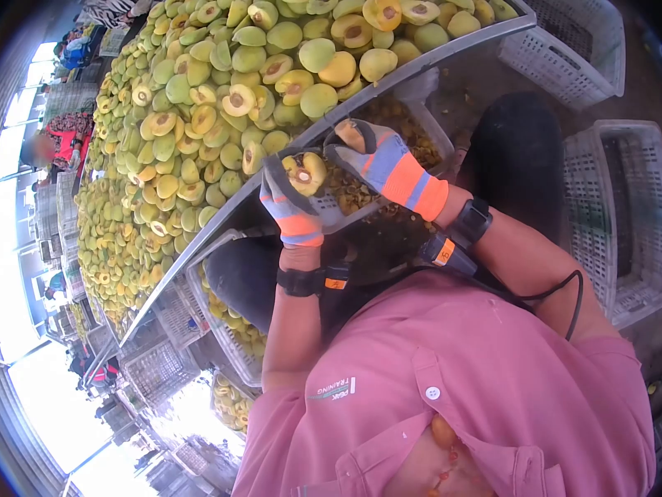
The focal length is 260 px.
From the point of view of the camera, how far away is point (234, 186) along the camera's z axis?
482 millimetres

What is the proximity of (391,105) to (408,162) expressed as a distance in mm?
425

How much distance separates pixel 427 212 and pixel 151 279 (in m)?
0.83

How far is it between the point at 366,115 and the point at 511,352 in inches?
25.00

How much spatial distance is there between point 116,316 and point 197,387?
109.4cm

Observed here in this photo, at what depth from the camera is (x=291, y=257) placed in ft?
1.11

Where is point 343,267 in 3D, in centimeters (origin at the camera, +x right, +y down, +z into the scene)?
(1.7, 2.6, 34.3)

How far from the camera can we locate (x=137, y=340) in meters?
2.01

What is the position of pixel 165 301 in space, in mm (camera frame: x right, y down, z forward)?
(-914, 276, 1159)

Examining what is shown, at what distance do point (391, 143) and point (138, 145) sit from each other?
590 millimetres

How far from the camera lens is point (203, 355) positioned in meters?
1.51

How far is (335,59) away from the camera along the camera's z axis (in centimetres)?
30.2

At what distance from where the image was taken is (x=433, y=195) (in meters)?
0.26

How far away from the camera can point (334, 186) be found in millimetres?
728

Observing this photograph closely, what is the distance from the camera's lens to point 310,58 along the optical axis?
0.944 ft

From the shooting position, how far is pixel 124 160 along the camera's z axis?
456 mm

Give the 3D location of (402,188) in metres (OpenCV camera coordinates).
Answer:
(0.076, -0.065, 0.263)

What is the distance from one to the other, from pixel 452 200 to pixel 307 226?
17.5 centimetres
